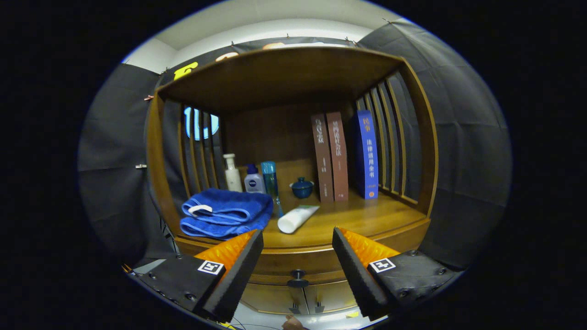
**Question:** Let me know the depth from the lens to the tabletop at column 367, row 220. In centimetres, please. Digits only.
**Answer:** 26.3

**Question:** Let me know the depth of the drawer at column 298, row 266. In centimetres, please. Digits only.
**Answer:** 20.1

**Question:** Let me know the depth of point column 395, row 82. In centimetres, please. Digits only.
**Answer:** 63.6

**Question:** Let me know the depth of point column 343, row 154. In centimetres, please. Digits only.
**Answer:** 37.0

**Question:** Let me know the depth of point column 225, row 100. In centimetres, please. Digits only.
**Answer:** 36.6

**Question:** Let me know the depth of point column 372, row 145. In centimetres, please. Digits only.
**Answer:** 34.5

